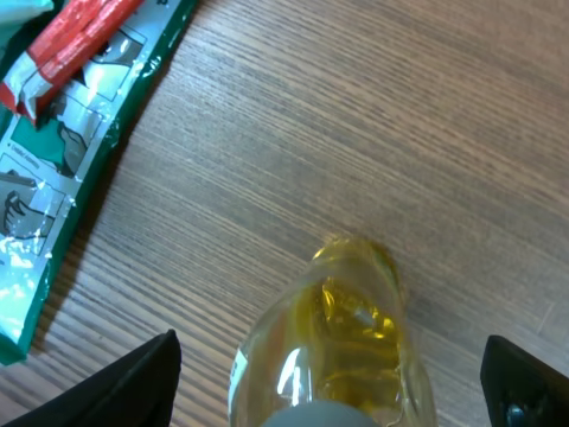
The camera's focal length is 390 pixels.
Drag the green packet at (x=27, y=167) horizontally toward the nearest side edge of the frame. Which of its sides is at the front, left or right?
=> Left.
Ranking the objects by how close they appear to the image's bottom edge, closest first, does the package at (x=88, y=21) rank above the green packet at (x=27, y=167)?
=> No.
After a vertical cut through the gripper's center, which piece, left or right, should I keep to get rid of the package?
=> Right.
